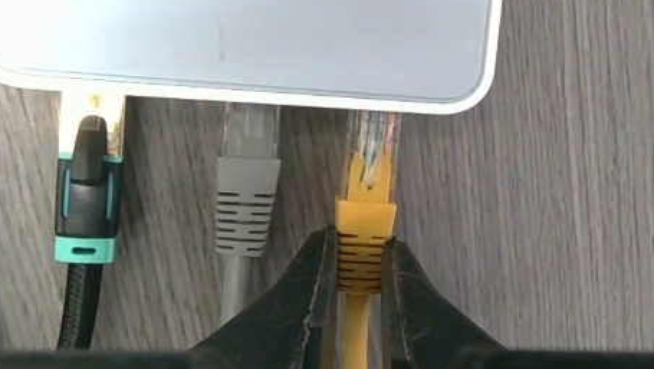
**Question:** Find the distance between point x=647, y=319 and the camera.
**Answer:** The z-distance from the camera to point x=647, y=319 is 0.187 m.

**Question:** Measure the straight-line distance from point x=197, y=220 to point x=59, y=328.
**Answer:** The distance of point x=197, y=220 from point x=59, y=328 is about 0.038 m.

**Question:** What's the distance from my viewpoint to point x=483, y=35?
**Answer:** Point x=483, y=35 is at a depth of 0.129 m.

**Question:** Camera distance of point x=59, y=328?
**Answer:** The photo places point x=59, y=328 at a depth of 0.143 m.

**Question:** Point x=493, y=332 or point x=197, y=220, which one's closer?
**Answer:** The nearer to the camera, of point x=197, y=220 and point x=493, y=332, is point x=197, y=220.

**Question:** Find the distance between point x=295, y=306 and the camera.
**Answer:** The depth of point x=295, y=306 is 0.098 m.

